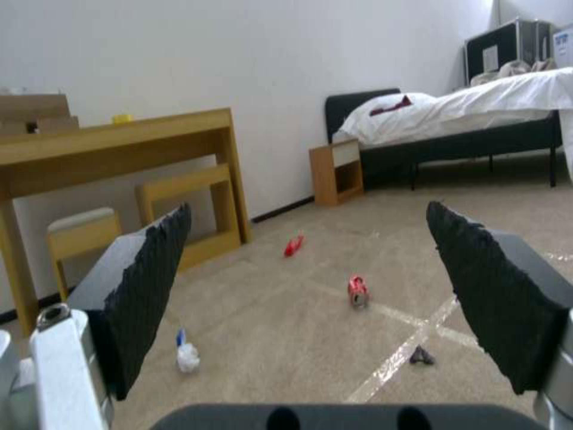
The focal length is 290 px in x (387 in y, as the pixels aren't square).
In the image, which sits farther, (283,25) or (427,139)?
(283,25)

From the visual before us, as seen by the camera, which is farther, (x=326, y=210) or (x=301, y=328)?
(x=326, y=210)

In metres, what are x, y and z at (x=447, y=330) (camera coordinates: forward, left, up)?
(0.853, -0.469, -0.258)

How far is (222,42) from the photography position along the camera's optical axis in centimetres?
263.3

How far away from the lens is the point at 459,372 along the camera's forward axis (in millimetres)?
708

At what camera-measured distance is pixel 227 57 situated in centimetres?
265.6

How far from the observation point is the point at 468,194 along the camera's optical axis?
206.9 centimetres

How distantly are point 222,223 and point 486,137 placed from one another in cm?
204.4

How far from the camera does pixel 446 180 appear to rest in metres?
2.639

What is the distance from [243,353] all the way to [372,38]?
366.1cm

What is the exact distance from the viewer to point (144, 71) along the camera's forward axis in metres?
2.278

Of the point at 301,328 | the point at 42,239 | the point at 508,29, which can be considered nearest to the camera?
the point at 301,328

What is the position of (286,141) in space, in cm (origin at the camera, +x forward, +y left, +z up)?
(301.8, 2.4, 56.4)

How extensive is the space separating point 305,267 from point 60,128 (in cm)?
152.8

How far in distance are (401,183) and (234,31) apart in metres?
1.965

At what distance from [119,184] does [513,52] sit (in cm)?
575.1

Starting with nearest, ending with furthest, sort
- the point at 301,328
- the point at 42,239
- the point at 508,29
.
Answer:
the point at 301,328 → the point at 42,239 → the point at 508,29

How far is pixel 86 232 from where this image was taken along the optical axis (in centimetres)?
164.3

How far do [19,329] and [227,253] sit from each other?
1.232 m

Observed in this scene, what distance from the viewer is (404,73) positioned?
4132 mm

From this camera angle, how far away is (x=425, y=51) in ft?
14.442

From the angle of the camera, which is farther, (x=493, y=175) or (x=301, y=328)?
(x=493, y=175)

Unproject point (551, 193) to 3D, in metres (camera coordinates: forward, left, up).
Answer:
(1.705, -1.550, 0.091)
